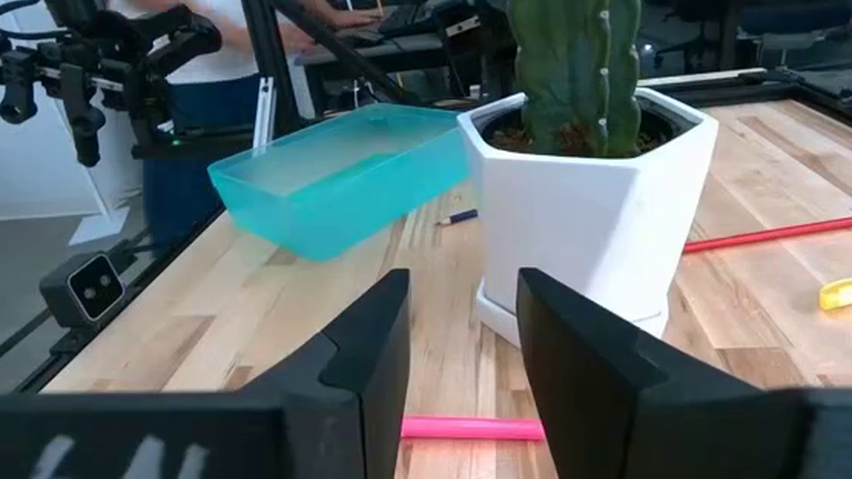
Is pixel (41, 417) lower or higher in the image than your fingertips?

Pixel (41, 417) is lower in the image.

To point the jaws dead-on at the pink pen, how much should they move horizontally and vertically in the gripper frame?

11 mm left and 156 mm down, then it's aligned.

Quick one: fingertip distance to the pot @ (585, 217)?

Estimated at 155 mm.

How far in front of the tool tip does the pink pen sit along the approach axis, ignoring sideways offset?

Roughly 116 mm ahead of the tips.

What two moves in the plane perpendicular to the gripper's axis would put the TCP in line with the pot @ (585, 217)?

The in-plane displacement from the gripper axis to the pot @ (585, 217) amounts to 71 mm right and 38 mm down.

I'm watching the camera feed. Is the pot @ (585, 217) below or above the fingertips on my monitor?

In the 2D image, the pot @ (585, 217) is above the fingertips.

